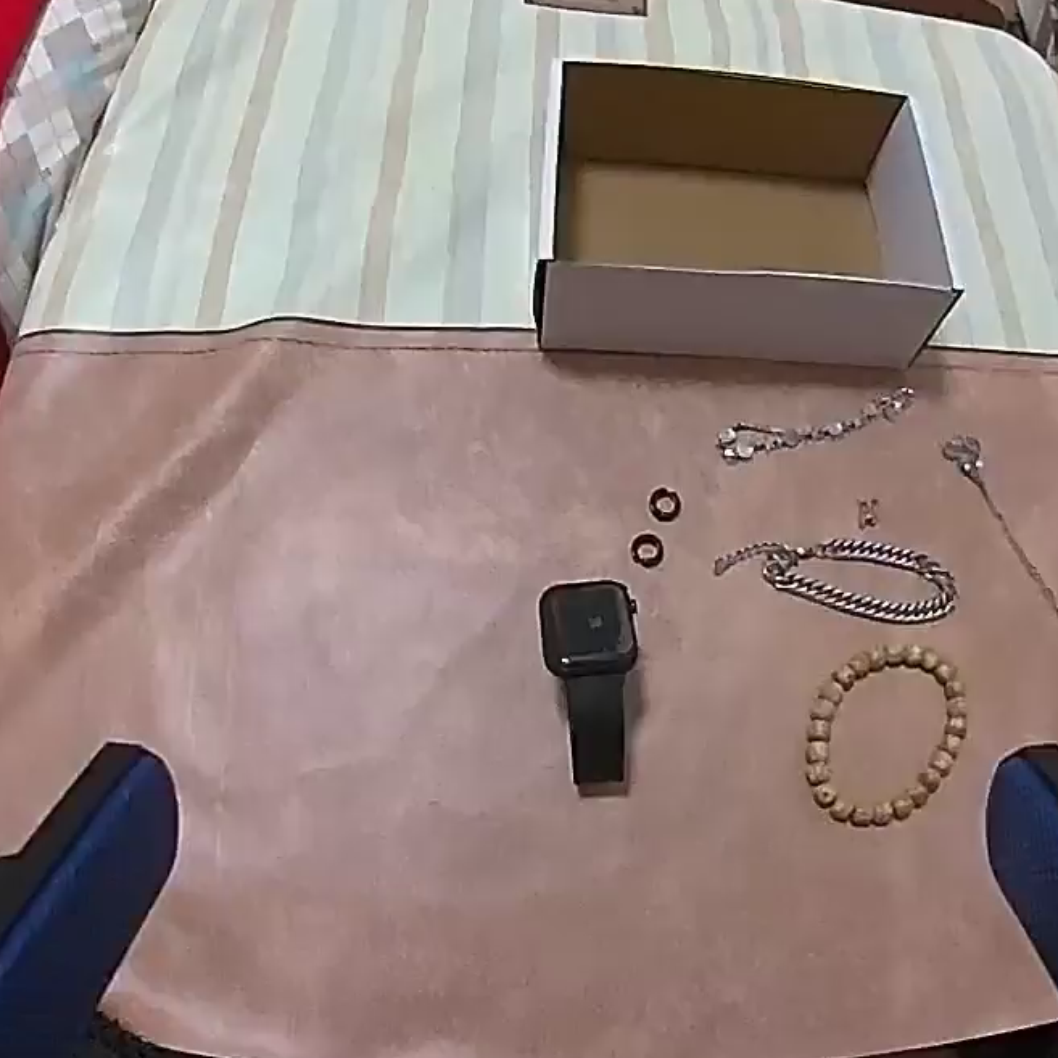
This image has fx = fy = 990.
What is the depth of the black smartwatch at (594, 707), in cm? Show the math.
Real span: about 8.0 cm
Edges: (585, 582), (601, 792)
Apparent span = sqrt((601 - 585)^2 + (792 - 582)^2) = 211 px
Distance = focal length * real span / apparent span = 990 * 8.0 / 211 = 37.5 cm
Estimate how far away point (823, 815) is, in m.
0.373
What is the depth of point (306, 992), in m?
0.330
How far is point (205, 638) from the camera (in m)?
0.385
